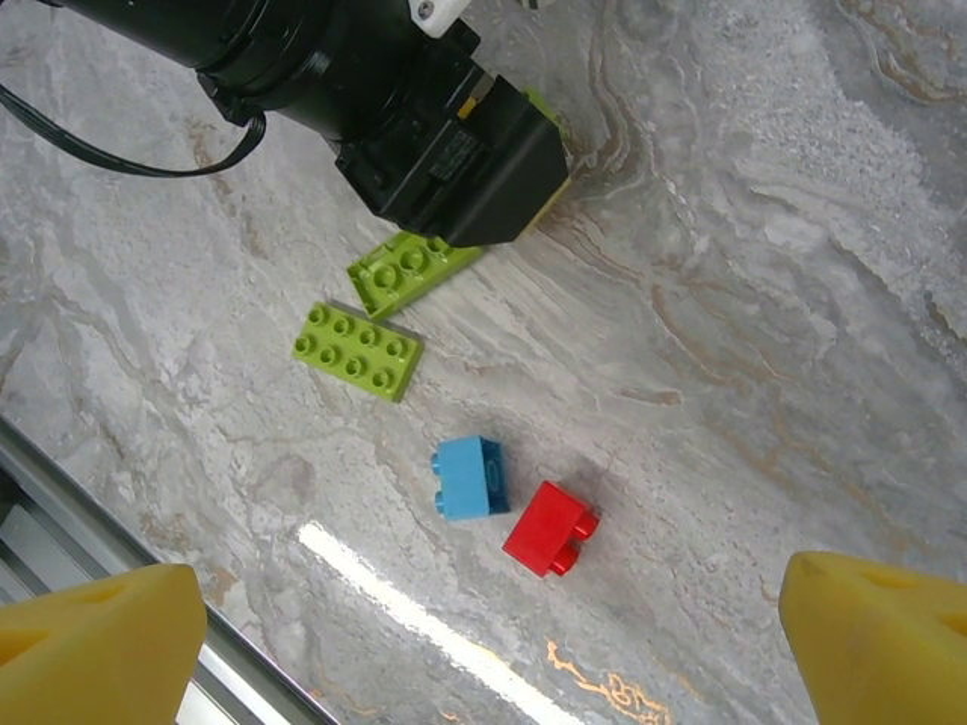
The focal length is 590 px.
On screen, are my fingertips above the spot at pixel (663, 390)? no
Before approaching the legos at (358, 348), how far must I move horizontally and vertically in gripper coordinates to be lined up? 6.2cm to the left; 4.5cm down
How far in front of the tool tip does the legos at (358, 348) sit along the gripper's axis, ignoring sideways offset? 19.6cm
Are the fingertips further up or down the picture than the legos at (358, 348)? down
